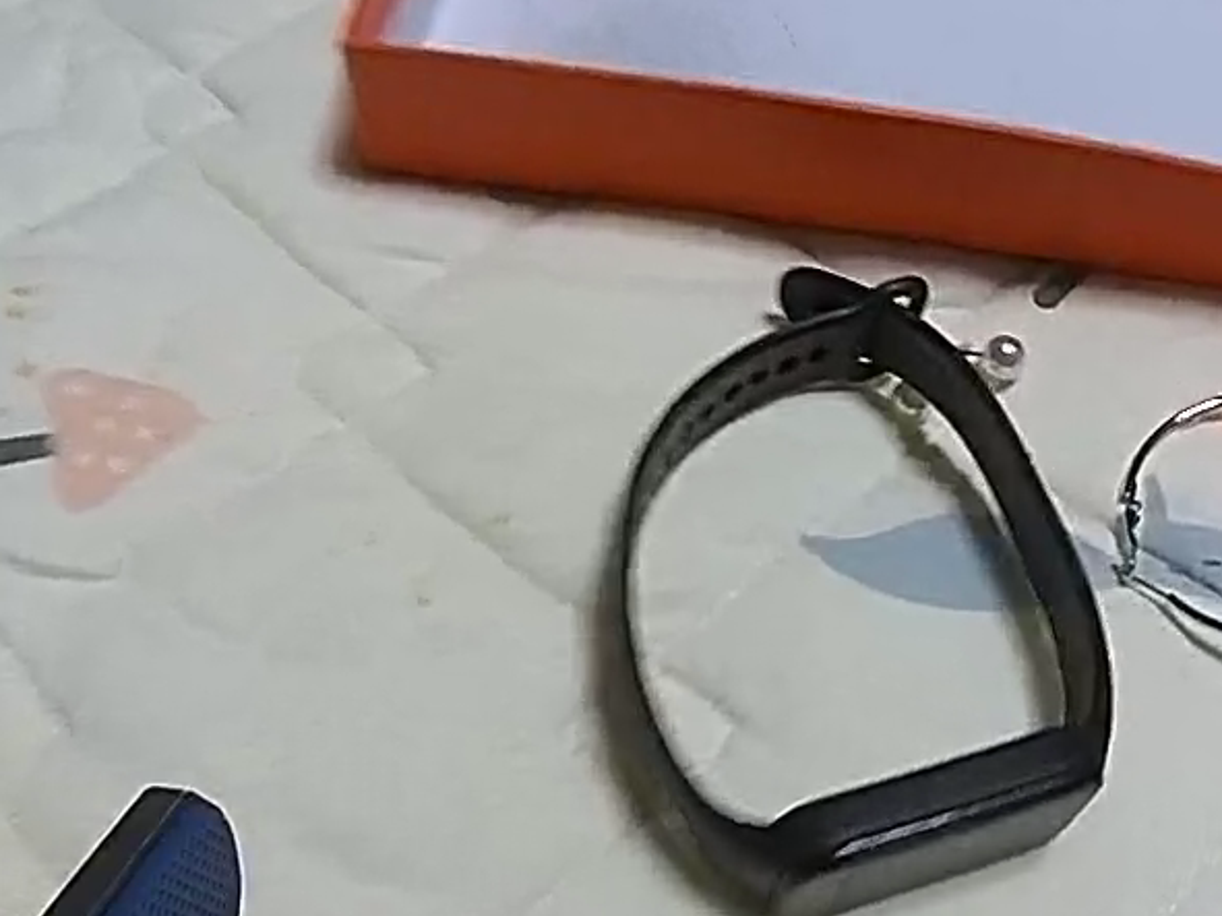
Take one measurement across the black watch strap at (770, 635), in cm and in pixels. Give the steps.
Actual size ~ 7.0 cm
Edge pixels: (614, 721), (1044, 487)
Size in the image = sqrt((1044 - 614)**2 + (721 - 487)**2) = 490 px
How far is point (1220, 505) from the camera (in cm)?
20.1
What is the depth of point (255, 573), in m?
0.175
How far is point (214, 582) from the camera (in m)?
0.173
